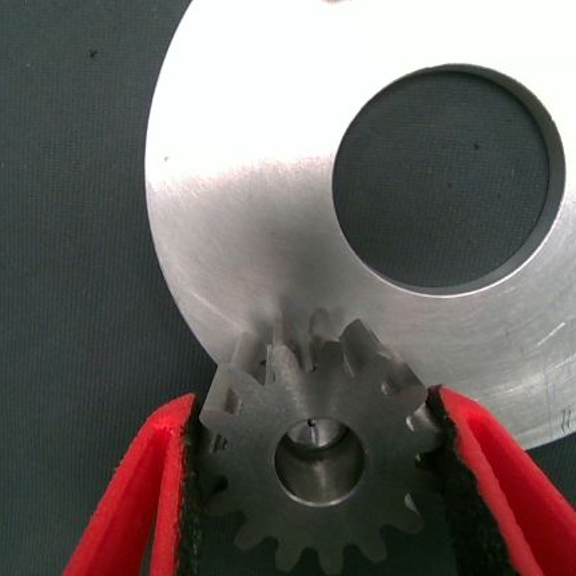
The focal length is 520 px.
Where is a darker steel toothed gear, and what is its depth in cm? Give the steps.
Pixel: (342, 469)
Edge pixels: (207, 432), (424, 451)
Size in pixels = √((424 - 207)² + (451 - 432)²) = 218 px
Real size ≈ 3.5 cm
Depth = focal length · real size / size in pixels = 520 · 3.5 / 218 = 8.3 cm
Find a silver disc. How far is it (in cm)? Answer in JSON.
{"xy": [274, 62], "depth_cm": 11.3}
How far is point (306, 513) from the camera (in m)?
0.085
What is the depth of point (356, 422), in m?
0.081
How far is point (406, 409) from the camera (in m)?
0.081
